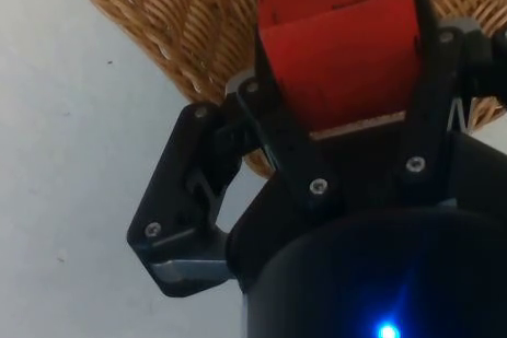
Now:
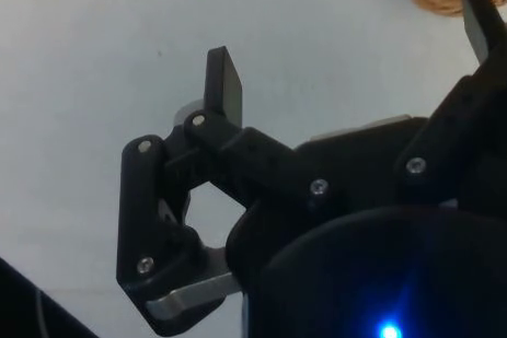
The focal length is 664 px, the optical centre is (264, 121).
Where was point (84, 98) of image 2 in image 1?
[0, 314]
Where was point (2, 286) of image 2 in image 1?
out of view
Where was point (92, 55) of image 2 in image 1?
out of view
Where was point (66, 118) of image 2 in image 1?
out of view
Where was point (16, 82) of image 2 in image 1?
out of view
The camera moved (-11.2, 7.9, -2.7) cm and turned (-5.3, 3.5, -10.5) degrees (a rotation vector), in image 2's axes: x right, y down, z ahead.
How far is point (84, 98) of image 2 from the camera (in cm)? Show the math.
Match in image 1: (0, 314)
Lens distortion: small
Without the rotation = (0, 314) rotated by (5.3, -3.5, 10.5) degrees = (-68, 199)
Parallax in x = -68 − 84 = -152 px
Pixels from centre = -68 − 264 = -332 px
Depth = (focal length × move right − pixels from centre × move ahead) ÷ parallax = (664 × (-11.2) − (-332) × (-2.7)) ÷ (-152) = (-7436.8 − 896.4) ÷ (-152) = -8333.2 ÷ (-152) = 54.8 cm
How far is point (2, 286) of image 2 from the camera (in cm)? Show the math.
Match in image 1: out of view, so can't triangulate
Depth by eye ≈ 84.0 cm
